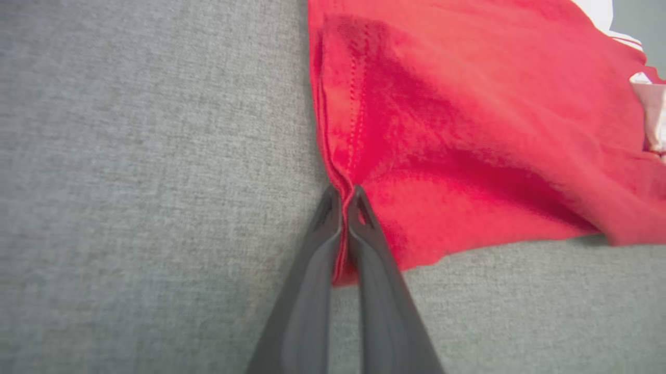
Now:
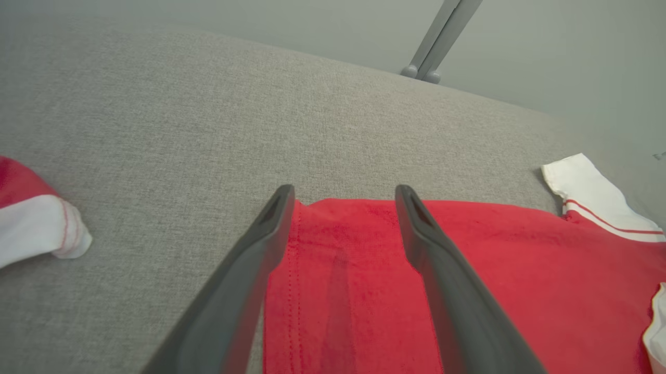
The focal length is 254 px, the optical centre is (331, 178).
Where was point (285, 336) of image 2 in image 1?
[324, 112]
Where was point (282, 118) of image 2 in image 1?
out of view
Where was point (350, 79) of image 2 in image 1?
out of view
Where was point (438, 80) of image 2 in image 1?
out of view
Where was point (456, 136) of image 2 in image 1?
out of view
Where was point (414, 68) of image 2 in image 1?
out of view
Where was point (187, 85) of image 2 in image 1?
out of view
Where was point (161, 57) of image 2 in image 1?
out of view
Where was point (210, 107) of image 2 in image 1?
out of view
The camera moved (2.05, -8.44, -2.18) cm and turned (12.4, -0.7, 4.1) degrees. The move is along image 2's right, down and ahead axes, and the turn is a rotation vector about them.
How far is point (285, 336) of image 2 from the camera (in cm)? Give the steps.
Same point in image 1: (324, 112)
Lens distortion: small
Without the rotation = (324, 112) rotated by (-12.4, 0.7, -4.1) degrees = (325, 169)
Disparity in y = 169 - 336 = -167 px
Pixels from centre = 169 - 178 = -9 px
Depth = (focal length * move down - pixels from centre * move ahead) / disparity = (254 * (-8.44) - (-9) * (-2.18)) / (-167) = (-2143.76 - 19.62) / (-167) = -2163.38 / (-167) = 13.0 cm
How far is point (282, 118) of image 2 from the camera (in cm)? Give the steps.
Same point in image 1: out of view, so can't triangulate
Depth by eye ≈ 21.4 cm
